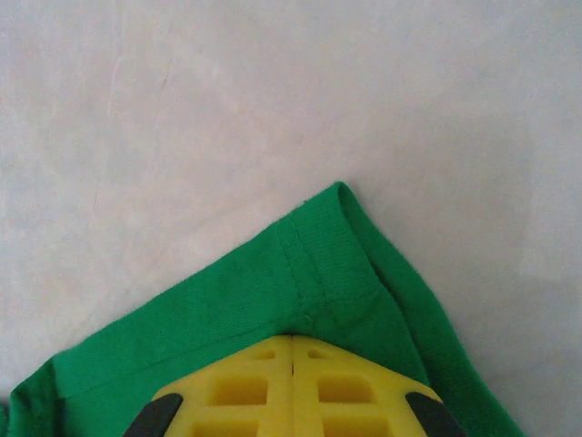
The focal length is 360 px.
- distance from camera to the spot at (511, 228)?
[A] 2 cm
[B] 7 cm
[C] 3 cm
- B
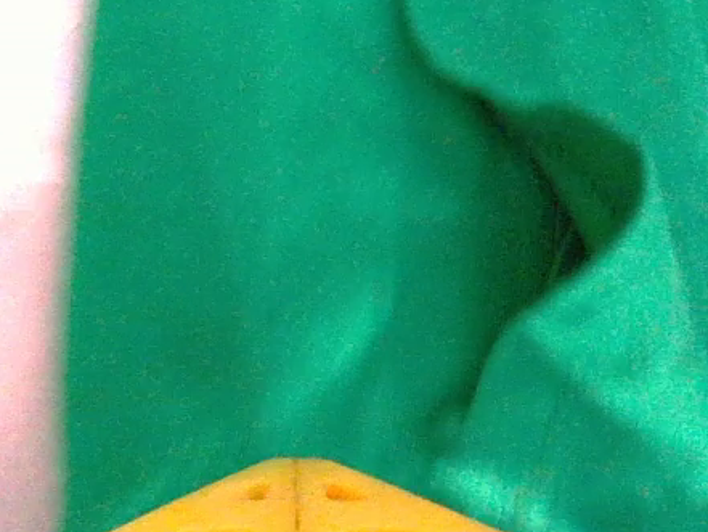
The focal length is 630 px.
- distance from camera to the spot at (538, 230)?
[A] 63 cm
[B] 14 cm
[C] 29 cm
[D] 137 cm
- B
